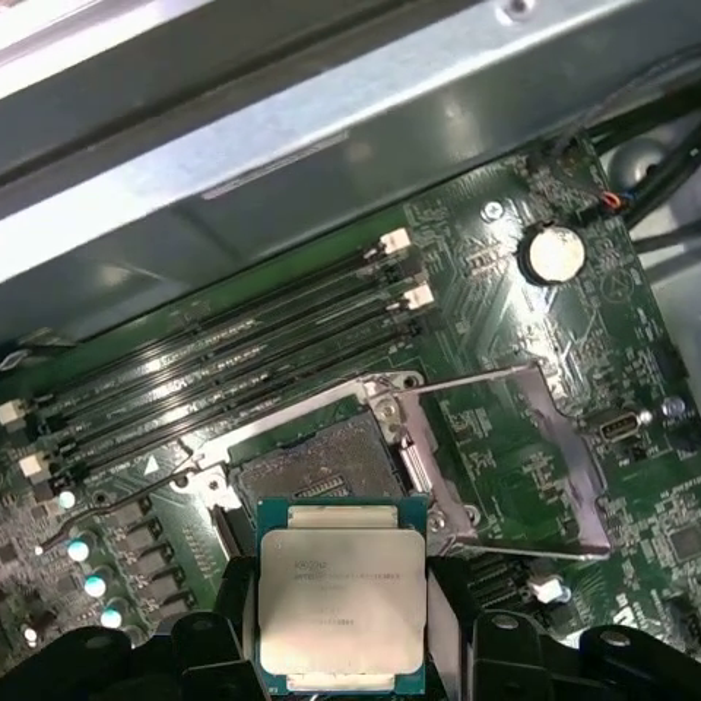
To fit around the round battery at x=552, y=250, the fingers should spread 23 millimeters.
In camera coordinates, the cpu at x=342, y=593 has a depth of 149 millimeters.
